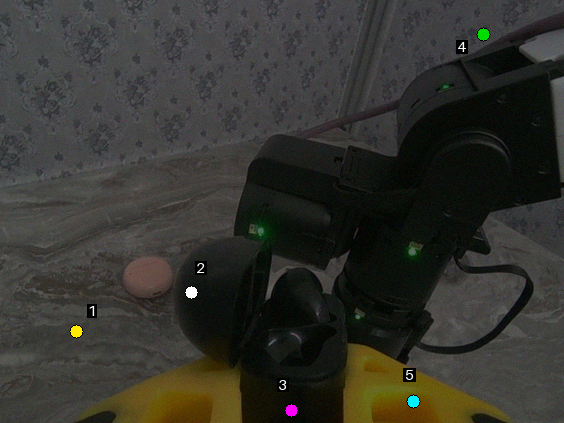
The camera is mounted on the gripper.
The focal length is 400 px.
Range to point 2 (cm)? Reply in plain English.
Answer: 6.5cm from the camera.
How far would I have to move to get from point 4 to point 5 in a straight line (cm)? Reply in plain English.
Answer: Somewhere around 76.5cm.
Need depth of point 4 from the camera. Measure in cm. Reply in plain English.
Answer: Roughly 67.7cm from the viewpoint.
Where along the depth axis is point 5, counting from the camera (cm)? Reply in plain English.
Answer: Close to 6.4cm.
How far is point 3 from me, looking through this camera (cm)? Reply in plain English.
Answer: Point 3 sits about 6.3cm away.
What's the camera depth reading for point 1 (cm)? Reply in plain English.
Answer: 35.7cm or so.
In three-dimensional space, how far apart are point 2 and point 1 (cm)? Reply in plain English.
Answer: ~35.2cm
